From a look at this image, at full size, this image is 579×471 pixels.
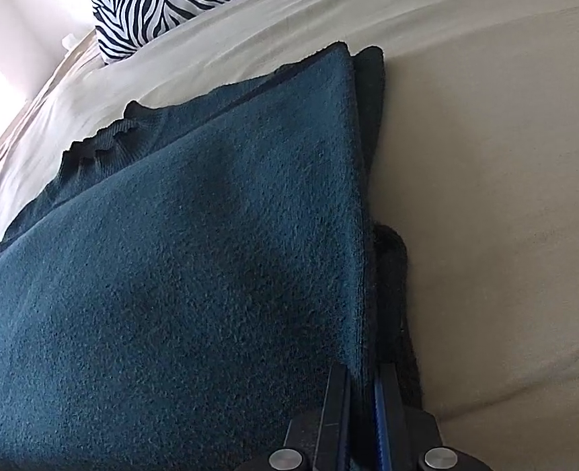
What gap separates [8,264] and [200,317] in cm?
31.6

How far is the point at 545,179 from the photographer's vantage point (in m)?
0.163

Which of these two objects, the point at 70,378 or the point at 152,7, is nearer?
the point at 70,378

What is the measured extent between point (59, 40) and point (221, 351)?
2.810 metres

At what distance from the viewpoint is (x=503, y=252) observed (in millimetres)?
152

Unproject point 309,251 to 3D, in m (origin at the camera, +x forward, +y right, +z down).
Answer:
(0.175, 0.008, 0.007)

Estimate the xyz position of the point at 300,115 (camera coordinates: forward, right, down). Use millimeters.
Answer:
(248, 5, -73)

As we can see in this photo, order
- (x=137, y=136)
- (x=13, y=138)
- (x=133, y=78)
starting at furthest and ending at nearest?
(x=13, y=138) → (x=133, y=78) → (x=137, y=136)

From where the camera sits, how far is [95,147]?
424 millimetres

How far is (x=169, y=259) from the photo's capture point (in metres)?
0.219

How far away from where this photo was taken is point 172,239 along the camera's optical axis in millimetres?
229

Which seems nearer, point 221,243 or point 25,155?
point 221,243

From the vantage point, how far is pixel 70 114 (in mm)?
657

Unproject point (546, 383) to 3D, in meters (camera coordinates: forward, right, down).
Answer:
(0.113, 0.085, 0.049)

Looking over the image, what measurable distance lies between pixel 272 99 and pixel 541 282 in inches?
8.42

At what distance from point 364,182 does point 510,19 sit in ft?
0.692

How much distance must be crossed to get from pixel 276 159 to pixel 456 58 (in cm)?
14.8

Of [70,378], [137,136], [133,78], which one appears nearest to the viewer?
[70,378]

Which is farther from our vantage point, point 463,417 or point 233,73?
point 233,73

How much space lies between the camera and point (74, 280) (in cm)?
26.6

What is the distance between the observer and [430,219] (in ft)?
0.590

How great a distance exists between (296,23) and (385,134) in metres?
0.266

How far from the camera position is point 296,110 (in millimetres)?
255
